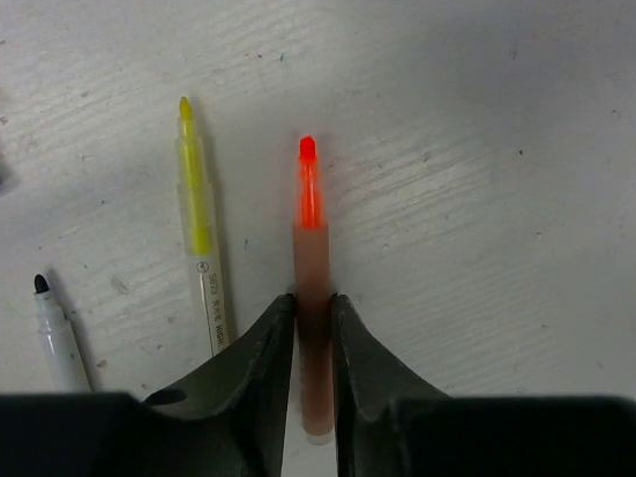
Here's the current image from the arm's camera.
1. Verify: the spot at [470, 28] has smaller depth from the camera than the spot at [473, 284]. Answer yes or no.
yes
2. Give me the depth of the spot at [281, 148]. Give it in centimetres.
roughly 14 cm
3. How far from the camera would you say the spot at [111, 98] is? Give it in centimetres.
roughly 13 cm
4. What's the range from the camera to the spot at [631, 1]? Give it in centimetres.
roughly 13 cm
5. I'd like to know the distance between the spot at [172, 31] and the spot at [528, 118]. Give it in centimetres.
roughly 11 cm
